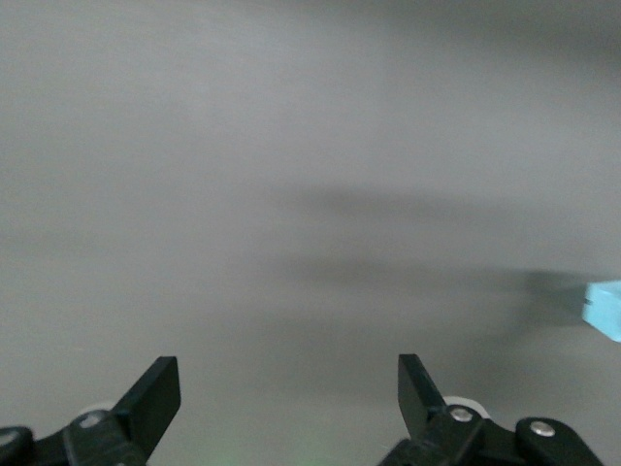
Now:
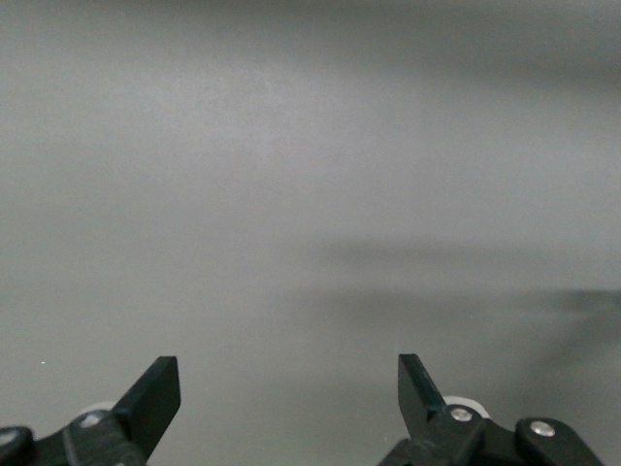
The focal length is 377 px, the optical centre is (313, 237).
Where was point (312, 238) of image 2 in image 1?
[250, 208]
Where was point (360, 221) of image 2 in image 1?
[304, 192]
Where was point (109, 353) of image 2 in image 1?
[17, 326]
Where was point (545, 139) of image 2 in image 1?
[516, 110]
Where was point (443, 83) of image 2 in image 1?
[408, 34]
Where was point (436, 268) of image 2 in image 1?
[385, 247]
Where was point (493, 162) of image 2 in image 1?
[457, 133]
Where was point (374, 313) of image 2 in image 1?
[316, 292]
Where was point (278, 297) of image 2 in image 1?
[211, 271]
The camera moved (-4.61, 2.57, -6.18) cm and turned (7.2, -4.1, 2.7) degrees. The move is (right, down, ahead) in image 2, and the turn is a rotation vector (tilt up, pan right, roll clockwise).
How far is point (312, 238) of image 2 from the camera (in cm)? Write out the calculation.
Same point in image 1: (250, 208)
Lens distortion: small
Without the rotation = (250, 208) rotated by (-7.2, 4.1, -2.7) degrees = (277, 258)
Parallax in x = 277 - 312 = -35 px
Pixels from centre = 277 - 313 = -36 px
Depth = (focal length * move right - pixels from centre * move ahead) / parallax = (377 * (-4.61) - (-36) * (-6.18)) / (-35) = (-1737.97 - 222.48) / (-35) = -1960.45 / (-35) = 56.0 cm
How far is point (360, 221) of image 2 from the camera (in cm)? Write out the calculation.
Same point in image 1: (304, 192)
Lens distortion: small
Without the rotation = (304, 192) rotated by (-7.2, 4.1, -2.7) degrees = (330, 239)
Parallax in x = 330 - 360 = -30 px
Pixels from centre = 330 - 313 = 17 px
Depth = (focal length * move right - pixels from centre * move ahead) / parallax = (377 * (-4.61) - 17 * (-6.18)) / (-30) = (-1737.97 - (-105.06)) / (-30) = -1632.91 / (-30) = 54.4 cm
